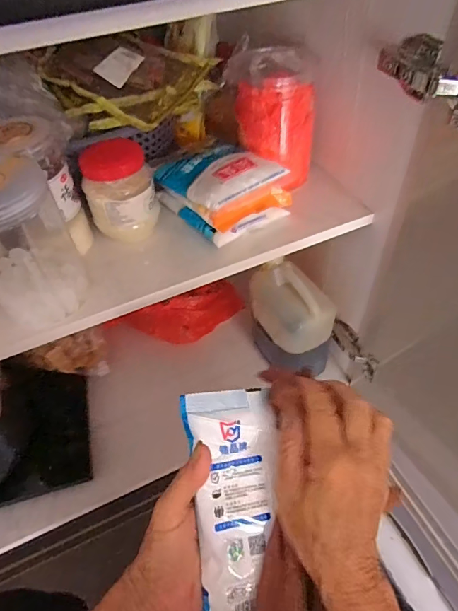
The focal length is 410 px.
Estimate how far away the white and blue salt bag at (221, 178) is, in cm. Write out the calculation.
Endpoints: (154, 179), (289, 172)
Actual span ~ 16.5 cm
Span in the image = sqrt((289 - 154)**2 + (179 - 172)**2) = 135 px
Distance = focal length * actual span / span in the image = 410 * 16.5 / 135 = 50.1 cm
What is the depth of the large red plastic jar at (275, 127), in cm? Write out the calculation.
Endpoints: (289, 46), (286, 190)
Actual span ~ 19.3 cm
Span in the image = sqrt((289 - 286)**2 + (190 - 46)**2) = 144 px
Distance = focal length * actual span / span in the image = 410 * 19.3 / 144 = 55.0 cm
